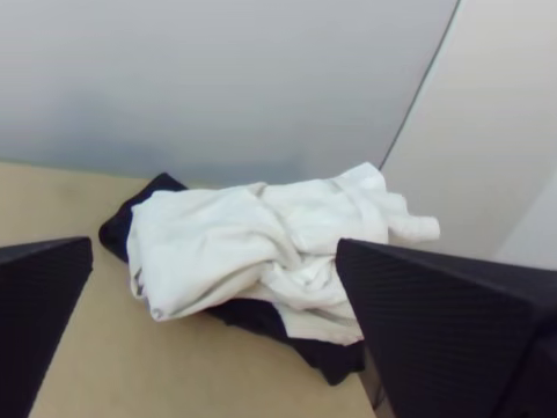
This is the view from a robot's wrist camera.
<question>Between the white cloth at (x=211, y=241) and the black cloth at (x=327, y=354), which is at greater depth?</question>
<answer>black cloth</answer>
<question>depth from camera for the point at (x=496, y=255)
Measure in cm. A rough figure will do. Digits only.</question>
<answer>150</answer>
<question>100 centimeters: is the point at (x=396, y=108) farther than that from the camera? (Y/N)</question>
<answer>N</answer>
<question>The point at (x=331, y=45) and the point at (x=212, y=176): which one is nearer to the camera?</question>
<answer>point at (x=331, y=45)</answer>
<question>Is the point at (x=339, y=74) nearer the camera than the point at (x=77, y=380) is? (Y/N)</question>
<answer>N</answer>
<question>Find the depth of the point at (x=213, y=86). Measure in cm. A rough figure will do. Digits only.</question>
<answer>56</answer>
